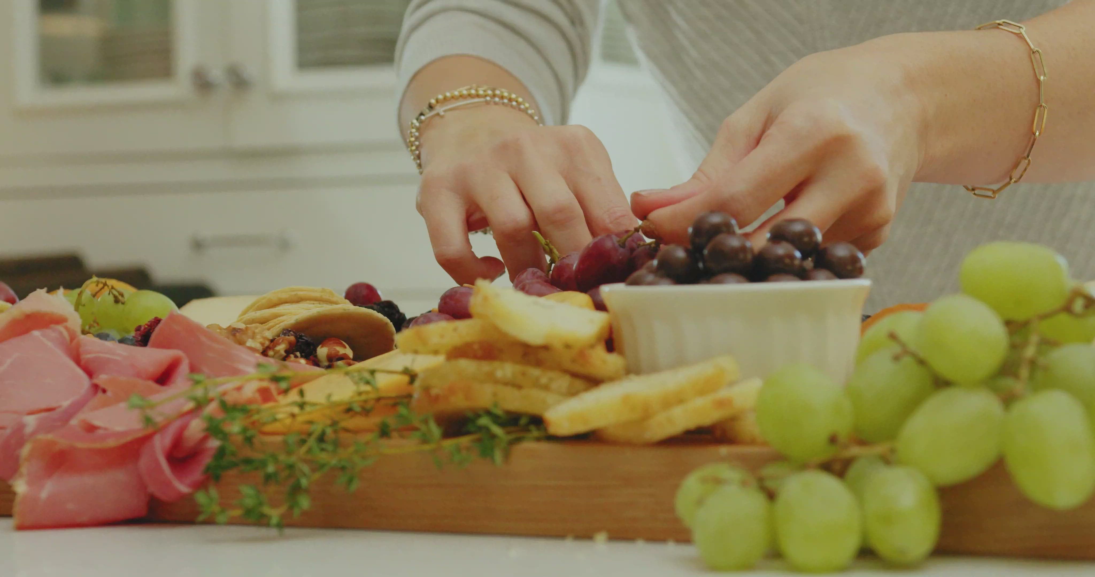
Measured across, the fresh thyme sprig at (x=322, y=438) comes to 42 mm.
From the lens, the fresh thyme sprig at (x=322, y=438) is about 484 mm away.
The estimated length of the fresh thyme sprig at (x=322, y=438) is 123 mm.
